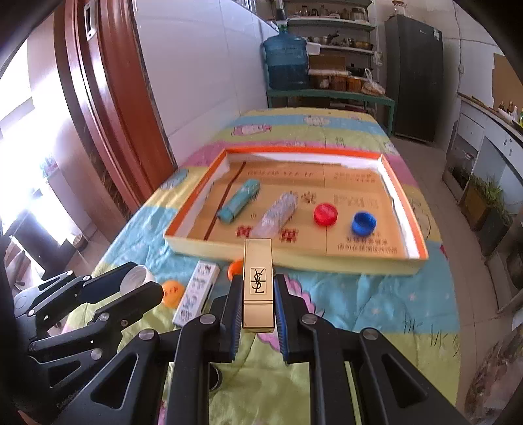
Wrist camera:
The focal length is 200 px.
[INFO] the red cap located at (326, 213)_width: 3.0 centimeters.
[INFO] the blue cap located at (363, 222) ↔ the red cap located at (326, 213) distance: 5.1 centimeters.
